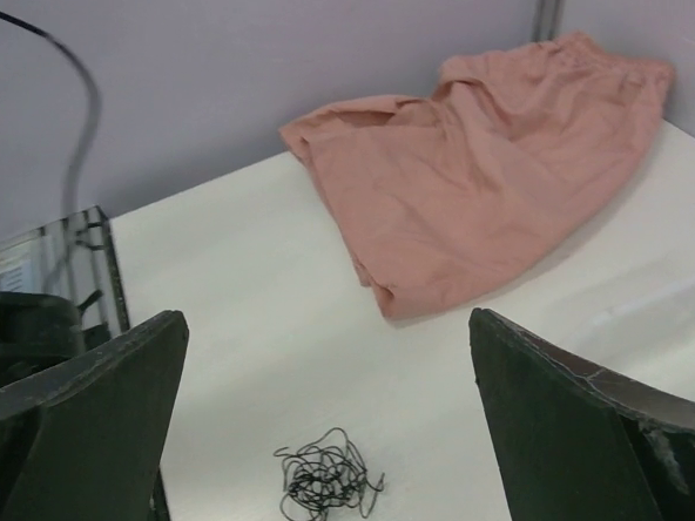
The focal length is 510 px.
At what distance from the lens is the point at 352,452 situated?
1.410ft

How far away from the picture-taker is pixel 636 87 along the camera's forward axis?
2.111 ft

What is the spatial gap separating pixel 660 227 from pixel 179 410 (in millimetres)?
530

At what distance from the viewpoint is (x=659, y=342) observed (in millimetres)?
460

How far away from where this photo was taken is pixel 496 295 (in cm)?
51.7

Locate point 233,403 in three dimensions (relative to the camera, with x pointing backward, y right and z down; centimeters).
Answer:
(-47.0, -10.7, 13.3)

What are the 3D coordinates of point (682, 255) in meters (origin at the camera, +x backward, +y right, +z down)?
(-0.523, 0.340, -0.005)

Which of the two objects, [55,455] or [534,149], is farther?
[534,149]

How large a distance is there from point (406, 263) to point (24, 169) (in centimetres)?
47.9

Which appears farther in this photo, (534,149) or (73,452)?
(534,149)

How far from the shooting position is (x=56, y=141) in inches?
23.65

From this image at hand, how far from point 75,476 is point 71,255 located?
2.028 ft

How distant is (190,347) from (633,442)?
1.616 feet

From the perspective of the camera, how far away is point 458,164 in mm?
617

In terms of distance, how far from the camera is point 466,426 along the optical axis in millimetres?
434

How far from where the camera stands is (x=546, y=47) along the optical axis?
0.705 metres

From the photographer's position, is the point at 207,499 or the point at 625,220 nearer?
the point at 207,499

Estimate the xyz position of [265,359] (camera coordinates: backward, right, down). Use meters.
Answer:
(-0.497, -0.081, 0.098)

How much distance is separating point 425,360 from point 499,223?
0.166 m

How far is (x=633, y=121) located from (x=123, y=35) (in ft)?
1.963

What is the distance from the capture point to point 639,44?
68.0cm

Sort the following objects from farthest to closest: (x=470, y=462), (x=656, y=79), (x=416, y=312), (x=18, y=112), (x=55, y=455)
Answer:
(x=656, y=79), (x=18, y=112), (x=416, y=312), (x=470, y=462), (x=55, y=455)

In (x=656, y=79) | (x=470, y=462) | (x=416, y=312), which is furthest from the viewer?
(x=656, y=79)
